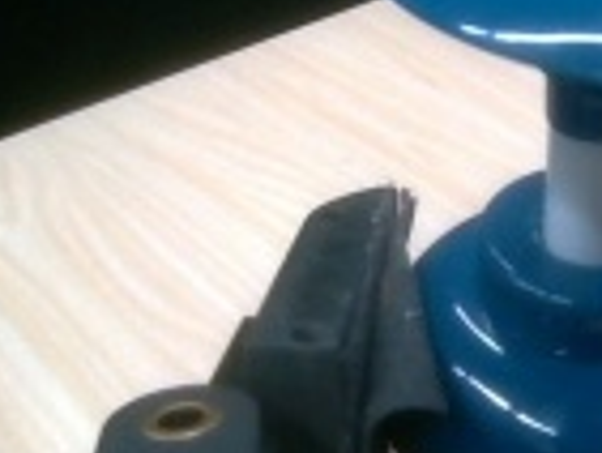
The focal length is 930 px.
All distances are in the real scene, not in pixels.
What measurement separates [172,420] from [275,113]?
0.500 metres

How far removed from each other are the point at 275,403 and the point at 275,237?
0.399 meters

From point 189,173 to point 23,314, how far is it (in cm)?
11.8

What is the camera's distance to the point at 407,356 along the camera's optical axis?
0.242 feet

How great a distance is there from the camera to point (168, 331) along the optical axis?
425 mm

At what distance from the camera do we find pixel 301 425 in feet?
0.226

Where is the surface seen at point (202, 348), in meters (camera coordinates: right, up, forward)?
(-0.040, -0.052, 0.413)

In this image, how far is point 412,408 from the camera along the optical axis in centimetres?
7.0

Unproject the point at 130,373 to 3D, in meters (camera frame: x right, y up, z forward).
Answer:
(-0.068, -0.061, 0.407)

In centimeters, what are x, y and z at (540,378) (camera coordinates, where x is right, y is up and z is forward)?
(1.8, -1.1, 6.7)

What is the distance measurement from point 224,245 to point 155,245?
1.32 inches

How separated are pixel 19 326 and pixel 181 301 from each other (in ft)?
0.228

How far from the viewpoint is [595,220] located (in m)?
0.063

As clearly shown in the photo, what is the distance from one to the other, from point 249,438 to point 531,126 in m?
0.482

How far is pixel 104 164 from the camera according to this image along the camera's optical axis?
537 mm

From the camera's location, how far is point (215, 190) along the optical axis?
0.505 m

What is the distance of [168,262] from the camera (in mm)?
462

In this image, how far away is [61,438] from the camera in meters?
0.385
